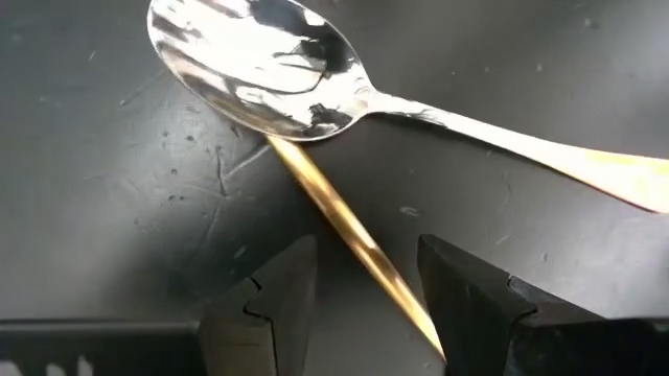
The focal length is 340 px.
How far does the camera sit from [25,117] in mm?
96

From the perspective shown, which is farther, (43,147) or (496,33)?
(496,33)

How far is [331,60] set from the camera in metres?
0.105

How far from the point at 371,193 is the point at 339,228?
16 mm

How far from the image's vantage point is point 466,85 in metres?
0.118

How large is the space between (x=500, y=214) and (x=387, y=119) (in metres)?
0.053

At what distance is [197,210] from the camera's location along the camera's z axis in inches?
4.10

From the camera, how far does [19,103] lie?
0.315ft

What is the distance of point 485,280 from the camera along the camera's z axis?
72 millimetres

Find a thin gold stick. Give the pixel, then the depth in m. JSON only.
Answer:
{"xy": [345, 226], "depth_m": 0.107}

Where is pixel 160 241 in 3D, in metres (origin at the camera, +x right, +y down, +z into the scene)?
(-0.054, 0.015, 0.103)

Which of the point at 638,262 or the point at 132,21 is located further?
the point at 638,262

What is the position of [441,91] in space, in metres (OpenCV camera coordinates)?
(0.036, -0.035, 0.117)

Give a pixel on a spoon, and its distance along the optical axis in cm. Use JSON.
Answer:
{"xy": [261, 63], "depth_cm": 10.2}

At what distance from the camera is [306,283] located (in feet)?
0.278

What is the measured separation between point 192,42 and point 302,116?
0.038 meters

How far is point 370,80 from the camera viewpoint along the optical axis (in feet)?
0.367

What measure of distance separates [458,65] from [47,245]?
14.1 centimetres
